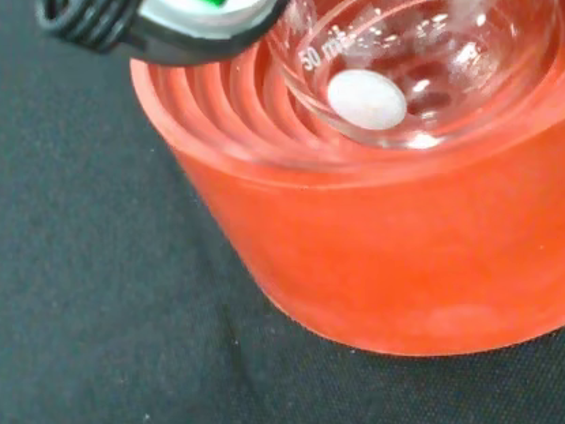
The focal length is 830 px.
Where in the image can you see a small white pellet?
(366, 98)

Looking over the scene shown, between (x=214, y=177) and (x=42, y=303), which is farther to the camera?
(x=42, y=303)

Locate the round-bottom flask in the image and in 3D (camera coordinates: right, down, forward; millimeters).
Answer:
(424, 36), at (24, -29, 141)

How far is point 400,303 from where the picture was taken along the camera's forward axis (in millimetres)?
137

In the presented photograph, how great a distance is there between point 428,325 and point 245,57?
6.0 centimetres

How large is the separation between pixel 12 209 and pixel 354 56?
107 mm

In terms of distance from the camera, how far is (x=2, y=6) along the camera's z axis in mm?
266

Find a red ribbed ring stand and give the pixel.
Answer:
(451, 252)

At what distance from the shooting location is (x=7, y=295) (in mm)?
193

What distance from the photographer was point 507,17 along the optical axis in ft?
0.458

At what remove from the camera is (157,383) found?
0.548 feet

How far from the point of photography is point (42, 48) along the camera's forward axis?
0.246 metres

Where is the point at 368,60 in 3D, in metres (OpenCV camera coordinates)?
(0.015, -0.026, 0.143)

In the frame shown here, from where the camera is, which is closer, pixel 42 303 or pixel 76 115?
pixel 42 303

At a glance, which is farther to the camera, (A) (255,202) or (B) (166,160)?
(B) (166,160)

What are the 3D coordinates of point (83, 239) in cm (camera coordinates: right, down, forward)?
(-4.7, 0.6, 19.6)

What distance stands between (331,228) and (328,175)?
0.010 m

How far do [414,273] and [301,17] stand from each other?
50mm

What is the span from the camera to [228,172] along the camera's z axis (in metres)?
0.124

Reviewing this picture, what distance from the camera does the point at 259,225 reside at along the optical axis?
13.3 centimetres
